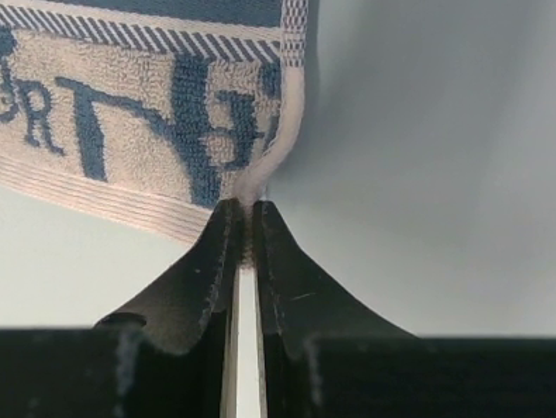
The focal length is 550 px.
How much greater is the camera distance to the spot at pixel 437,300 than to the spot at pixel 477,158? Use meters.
0.025 m.
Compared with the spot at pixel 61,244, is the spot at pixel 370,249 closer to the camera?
Yes.
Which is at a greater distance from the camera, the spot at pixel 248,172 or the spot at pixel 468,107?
The spot at pixel 248,172.
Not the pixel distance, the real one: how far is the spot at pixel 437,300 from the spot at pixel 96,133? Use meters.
0.110 m.
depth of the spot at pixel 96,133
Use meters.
0.160 m.
